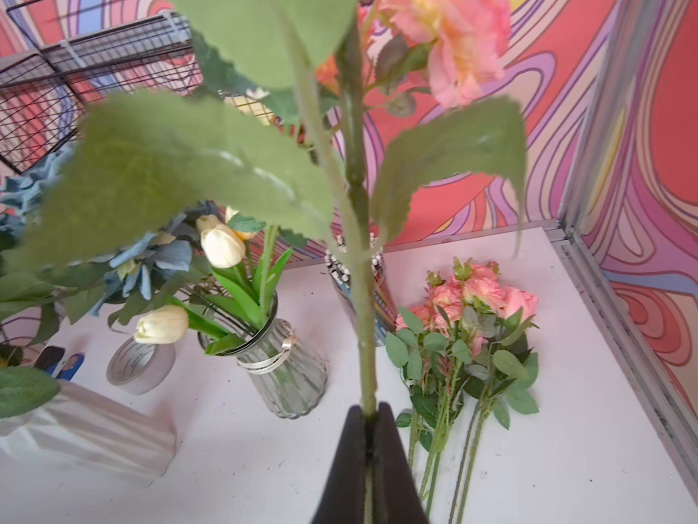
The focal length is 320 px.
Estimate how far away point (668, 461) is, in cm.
38.4
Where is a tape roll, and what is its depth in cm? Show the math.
Pixel: (139, 365)
Edge pixels: (108, 363), (169, 371)
Span in pixels = sqrt((169 - 108)^2 + (371 - 363)^2) = 62 px
Actual span ≈ 11.4 cm
Distance from the camera = focal length * actual span / span in pixels = 320 * 11.4 / 62 = 58.8 cm
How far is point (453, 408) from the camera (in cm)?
44.1
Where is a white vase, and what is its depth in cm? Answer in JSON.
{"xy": [83, 430], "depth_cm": 38.6}
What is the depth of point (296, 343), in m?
0.455
